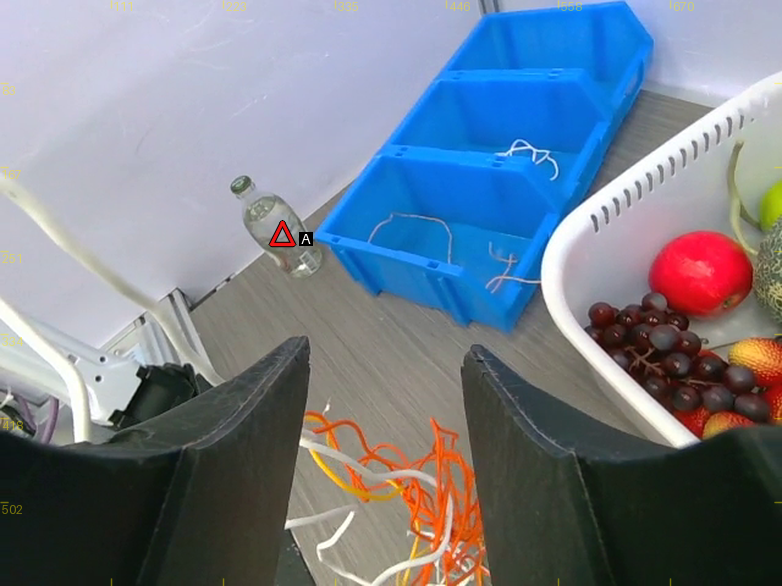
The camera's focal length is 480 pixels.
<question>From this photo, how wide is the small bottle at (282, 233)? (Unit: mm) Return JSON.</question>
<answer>{"value_mm": 61}</answer>
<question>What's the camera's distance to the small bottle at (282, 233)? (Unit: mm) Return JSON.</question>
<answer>{"value_mm": 629}</answer>
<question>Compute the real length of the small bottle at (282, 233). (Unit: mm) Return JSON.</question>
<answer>{"value_mm": 170}</answer>
